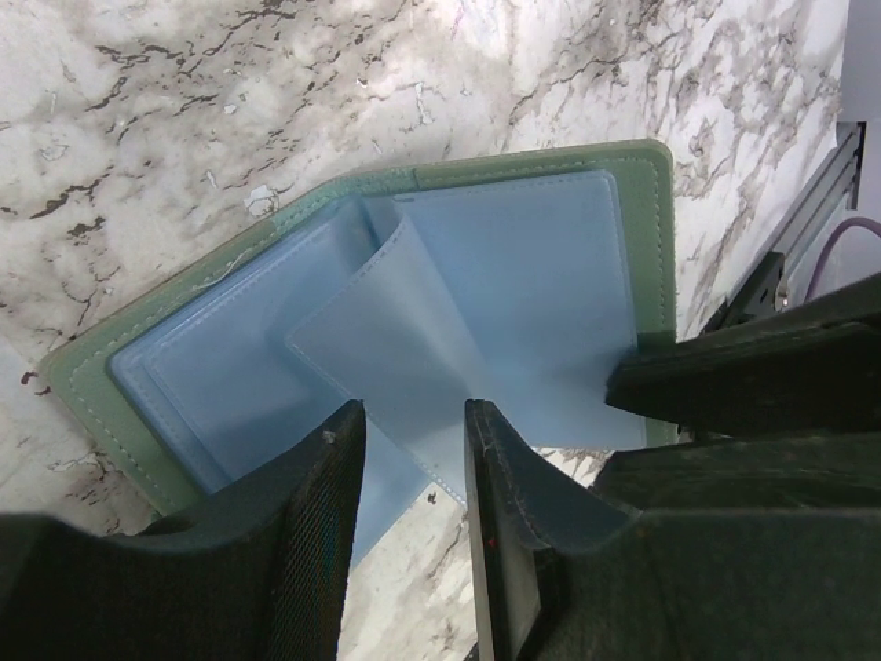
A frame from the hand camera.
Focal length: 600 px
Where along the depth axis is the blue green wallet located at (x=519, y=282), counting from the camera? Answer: 5.9 in
